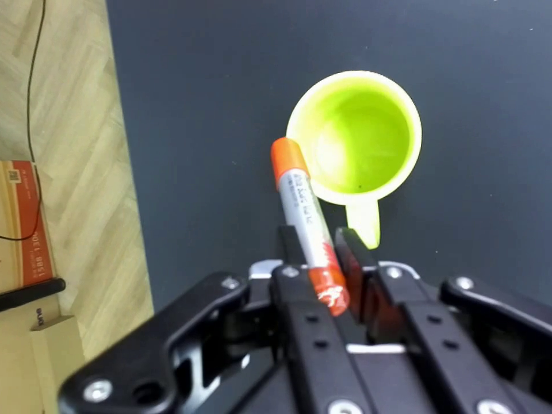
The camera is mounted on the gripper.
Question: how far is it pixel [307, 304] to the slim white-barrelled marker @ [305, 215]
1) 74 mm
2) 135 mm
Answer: 1

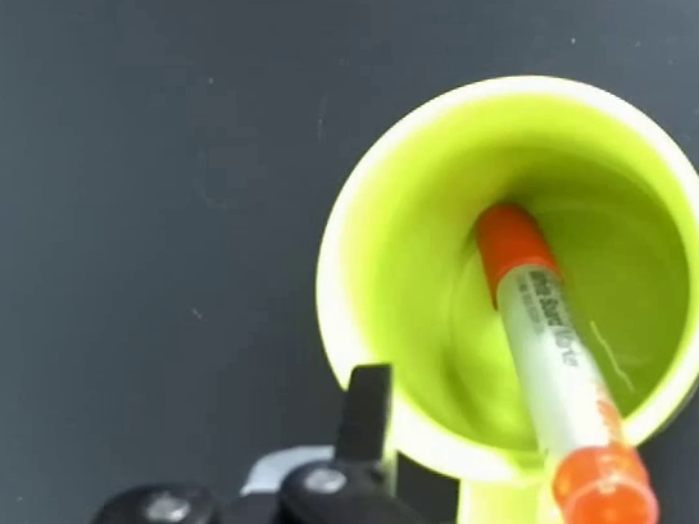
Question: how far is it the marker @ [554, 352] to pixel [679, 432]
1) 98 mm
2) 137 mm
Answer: 1

